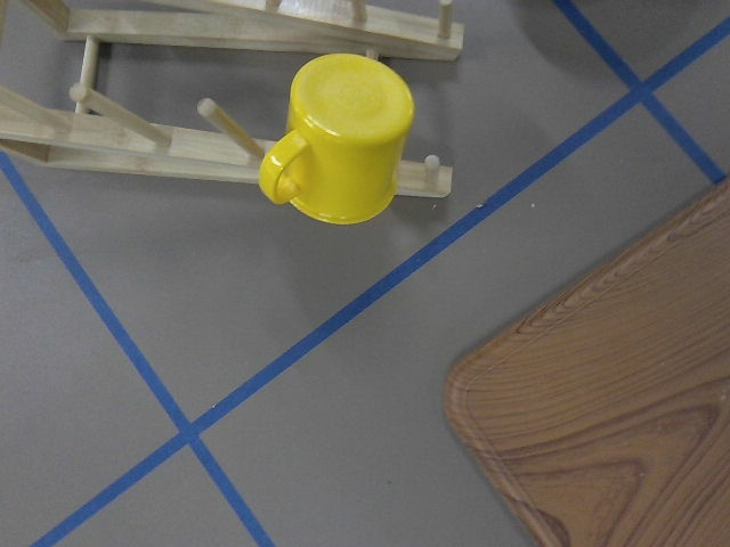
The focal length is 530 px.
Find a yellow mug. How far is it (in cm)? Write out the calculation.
Location: (333, 165)
Opposite edges: (313, 217), (373, 61)
Size in the image = sqrt((373 - 313)**2 + (217 - 61)**2) = 167 px
Actual size ~ 9.3 cm
Distance from the camera = focal length * actual size / size in the image = 530 * 9.3 / 167 = 29.5 cm
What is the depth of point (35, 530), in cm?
38.6
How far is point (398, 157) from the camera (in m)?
0.30
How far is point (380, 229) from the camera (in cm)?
37.6
